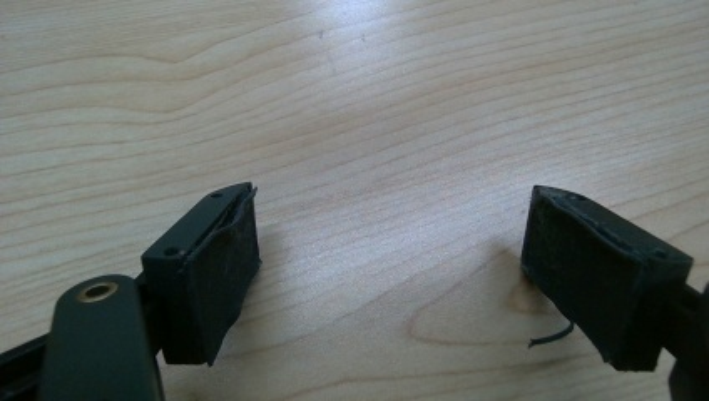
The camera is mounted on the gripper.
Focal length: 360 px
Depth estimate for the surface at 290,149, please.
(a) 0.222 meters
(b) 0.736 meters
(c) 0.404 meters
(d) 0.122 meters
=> (d) 0.122 meters
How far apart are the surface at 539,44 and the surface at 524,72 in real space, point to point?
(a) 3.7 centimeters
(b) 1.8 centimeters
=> (b) 1.8 centimeters
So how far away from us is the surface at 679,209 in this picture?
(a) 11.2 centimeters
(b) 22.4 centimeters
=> (a) 11.2 centimeters
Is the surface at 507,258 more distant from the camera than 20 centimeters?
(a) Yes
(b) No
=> (b) No
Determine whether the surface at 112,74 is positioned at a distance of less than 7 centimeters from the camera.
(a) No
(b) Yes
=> (a) No
